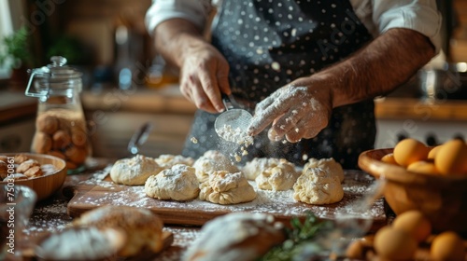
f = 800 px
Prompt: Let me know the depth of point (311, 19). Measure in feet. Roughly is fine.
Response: 5 feet

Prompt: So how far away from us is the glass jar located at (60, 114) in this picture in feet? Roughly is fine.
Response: 5 feet

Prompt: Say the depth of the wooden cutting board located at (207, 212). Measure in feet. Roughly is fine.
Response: 4 feet

